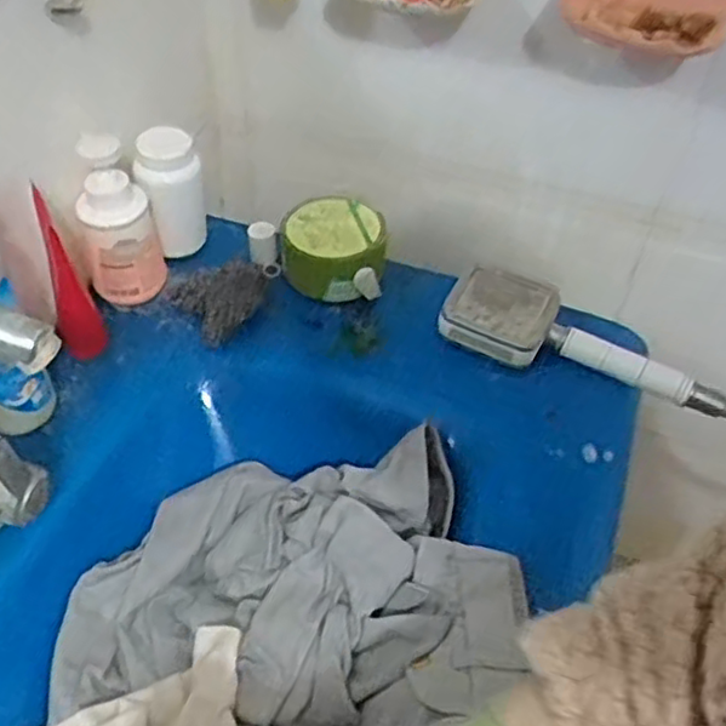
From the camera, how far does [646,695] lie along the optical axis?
33.9cm

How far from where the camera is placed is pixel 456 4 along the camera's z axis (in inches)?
25.17

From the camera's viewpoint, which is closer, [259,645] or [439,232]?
[259,645]

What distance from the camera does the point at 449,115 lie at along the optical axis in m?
0.767

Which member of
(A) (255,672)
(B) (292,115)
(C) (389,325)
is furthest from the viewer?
(B) (292,115)

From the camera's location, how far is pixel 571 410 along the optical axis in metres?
0.673

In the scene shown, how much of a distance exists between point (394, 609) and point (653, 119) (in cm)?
46.8

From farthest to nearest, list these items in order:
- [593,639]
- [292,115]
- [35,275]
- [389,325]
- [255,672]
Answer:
[292,115] > [389,325] > [35,275] > [255,672] > [593,639]

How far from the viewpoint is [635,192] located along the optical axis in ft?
2.536

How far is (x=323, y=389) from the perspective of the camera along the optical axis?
0.721m

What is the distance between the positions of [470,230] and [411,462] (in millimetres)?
327

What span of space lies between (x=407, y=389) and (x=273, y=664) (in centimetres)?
26.1

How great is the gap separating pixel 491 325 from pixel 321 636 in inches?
11.87

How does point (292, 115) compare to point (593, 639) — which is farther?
point (292, 115)

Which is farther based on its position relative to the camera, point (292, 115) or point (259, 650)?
point (292, 115)

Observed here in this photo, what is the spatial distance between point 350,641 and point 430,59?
0.502 m

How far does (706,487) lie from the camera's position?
991 mm

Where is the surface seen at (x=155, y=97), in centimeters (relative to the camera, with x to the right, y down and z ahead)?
(-22.4, -28.6, 84.6)

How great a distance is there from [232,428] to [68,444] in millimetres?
142

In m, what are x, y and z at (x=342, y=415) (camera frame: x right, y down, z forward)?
(-0.019, 0.047, 0.715)

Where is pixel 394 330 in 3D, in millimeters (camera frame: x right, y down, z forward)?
(29, -30, 738)

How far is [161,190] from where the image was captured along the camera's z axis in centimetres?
73.2

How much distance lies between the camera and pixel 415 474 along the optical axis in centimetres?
64.6
